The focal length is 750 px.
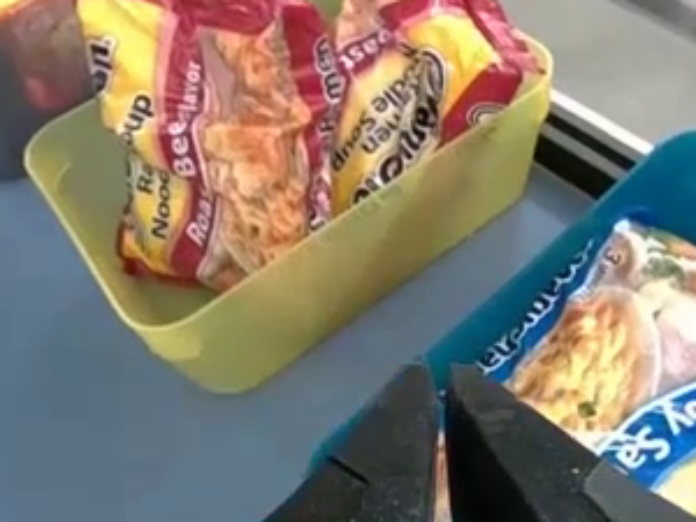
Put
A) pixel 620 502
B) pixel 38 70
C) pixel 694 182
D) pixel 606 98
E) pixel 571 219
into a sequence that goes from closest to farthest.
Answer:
pixel 620 502, pixel 694 182, pixel 571 219, pixel 38 70, pixel 606 98

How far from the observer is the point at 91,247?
0.310 metres

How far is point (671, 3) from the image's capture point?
1.642 meters

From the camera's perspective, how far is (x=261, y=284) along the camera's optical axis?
256mm

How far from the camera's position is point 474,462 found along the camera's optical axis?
0.085 meters

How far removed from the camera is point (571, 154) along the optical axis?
321 millimetres

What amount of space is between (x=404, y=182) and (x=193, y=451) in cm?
12.9

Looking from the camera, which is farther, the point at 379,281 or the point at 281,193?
the point at 379,281

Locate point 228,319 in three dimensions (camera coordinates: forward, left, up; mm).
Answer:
(256, 40, -20)

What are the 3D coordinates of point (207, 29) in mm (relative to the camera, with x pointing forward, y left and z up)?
(268, 49, 81)

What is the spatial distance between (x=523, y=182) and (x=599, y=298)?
103 millimetres

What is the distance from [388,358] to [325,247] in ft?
0.189

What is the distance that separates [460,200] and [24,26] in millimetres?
214

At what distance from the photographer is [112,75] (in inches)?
10.98

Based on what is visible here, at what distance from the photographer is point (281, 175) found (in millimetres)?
262

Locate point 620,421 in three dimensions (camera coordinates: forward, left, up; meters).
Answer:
(0.202, -0.075, -0.044)

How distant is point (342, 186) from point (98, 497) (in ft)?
0.488

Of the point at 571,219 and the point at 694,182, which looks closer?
the point at 694,182

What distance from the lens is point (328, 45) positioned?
25.3cm

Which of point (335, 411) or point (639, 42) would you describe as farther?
point (639, 42)

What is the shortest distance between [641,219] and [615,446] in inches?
3.68

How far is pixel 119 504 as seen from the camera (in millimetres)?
280

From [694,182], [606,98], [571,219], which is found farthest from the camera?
[606,98]
